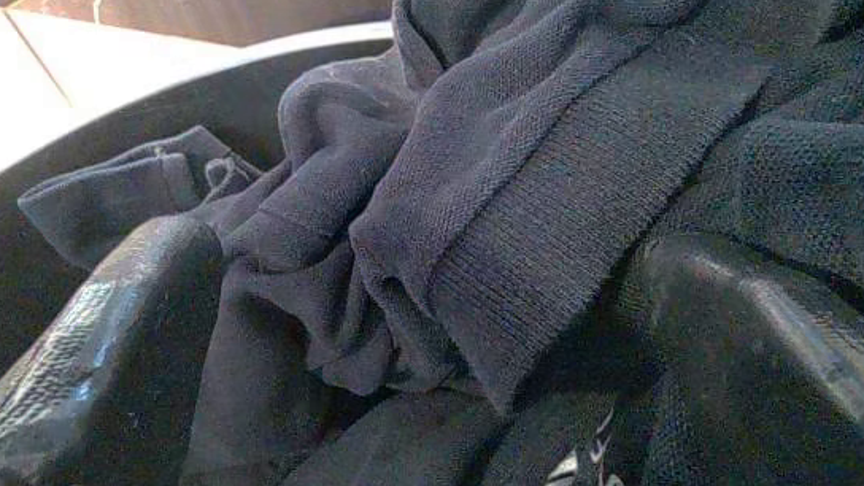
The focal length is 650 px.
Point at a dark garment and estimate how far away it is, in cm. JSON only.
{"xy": [84, 208], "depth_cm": 23.5}
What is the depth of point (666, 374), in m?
0.094
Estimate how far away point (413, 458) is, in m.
0.171
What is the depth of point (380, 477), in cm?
17.3
